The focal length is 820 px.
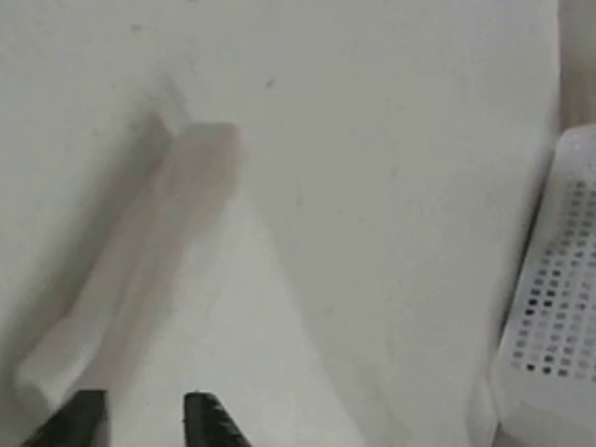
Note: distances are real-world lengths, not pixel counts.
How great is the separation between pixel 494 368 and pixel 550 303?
7.6 centimetres

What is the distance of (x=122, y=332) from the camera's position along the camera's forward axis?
195 mm

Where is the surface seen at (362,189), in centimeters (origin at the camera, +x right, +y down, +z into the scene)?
(2.7, -1.4, 38.0)

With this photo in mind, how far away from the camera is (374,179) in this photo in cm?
39.3

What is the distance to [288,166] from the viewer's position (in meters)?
0.304

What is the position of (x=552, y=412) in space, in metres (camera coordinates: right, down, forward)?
(0.216, 0.163, 0.727)

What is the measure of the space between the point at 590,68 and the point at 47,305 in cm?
74.6

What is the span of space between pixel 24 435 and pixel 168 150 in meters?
0.088

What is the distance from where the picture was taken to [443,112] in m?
0.481

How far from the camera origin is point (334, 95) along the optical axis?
1.092 feet

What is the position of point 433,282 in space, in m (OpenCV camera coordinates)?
(0.082, 0.038, 0.528)

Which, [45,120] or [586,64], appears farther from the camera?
[586,64]

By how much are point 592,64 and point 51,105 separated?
0.735 metres

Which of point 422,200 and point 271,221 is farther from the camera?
point 422,200

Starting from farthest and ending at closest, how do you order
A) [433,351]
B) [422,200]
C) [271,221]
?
[433,351] > [422,200] > [271,221]

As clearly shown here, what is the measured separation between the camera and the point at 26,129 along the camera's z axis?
177 mm

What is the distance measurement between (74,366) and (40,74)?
0.067m

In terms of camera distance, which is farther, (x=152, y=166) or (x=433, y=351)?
(x=433, y=351)

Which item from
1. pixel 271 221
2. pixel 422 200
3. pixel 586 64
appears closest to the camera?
pixel 271 221

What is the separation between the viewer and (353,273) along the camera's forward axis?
0.390 metres

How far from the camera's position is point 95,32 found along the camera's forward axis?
19.5 centimetres

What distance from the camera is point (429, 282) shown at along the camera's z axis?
0.517 metres
